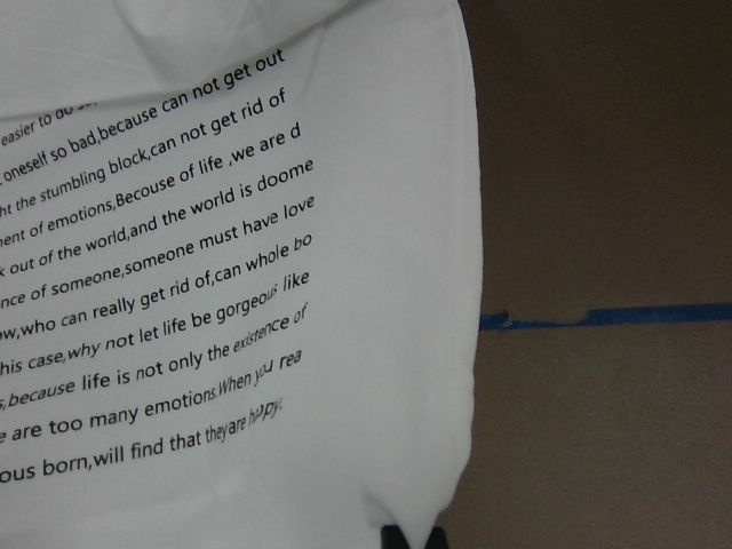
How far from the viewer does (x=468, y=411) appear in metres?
0.204

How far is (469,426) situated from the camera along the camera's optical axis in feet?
0.668

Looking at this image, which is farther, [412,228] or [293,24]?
[293,24]

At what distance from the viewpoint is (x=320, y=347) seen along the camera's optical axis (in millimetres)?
246

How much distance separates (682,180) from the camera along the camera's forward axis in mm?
282

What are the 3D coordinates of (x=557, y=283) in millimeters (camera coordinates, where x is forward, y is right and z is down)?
(309, 111, 6)

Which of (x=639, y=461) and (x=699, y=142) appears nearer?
(x=699, y=142)

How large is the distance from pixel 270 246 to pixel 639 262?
0.205m

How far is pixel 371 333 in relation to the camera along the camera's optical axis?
234 millimetres

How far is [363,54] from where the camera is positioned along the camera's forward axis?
0.940 feet

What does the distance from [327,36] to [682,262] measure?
0.232 meters

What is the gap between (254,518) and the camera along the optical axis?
0.250 m

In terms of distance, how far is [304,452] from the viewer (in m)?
0.233

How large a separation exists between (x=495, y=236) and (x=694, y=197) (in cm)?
10.5

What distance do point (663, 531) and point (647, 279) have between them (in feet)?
0.502

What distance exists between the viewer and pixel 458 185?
9.93 inches

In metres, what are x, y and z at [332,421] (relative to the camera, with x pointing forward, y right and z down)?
(0.226, -0.015, 0.063)

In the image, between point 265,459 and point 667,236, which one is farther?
point 667,236

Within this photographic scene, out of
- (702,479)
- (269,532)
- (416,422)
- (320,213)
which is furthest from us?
(702,479)

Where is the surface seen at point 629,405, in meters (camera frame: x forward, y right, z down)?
(0.311, 0.154, 0.078)

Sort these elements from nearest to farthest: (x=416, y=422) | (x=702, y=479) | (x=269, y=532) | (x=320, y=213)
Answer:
(x=416, y=422)
(x=269, y=532)
(x=320, y=213)
(x=702, y=479)

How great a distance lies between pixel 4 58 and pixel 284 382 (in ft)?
0.857

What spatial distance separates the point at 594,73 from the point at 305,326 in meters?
0.200
